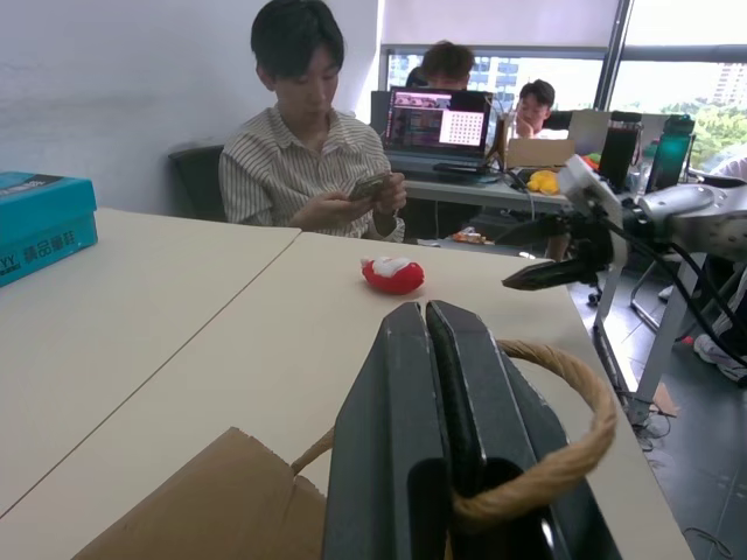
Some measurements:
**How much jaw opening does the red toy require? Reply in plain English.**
4.4 cm wide.

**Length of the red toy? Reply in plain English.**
7.7 cm.

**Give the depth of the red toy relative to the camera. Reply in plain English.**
Close to 57.3 cm.

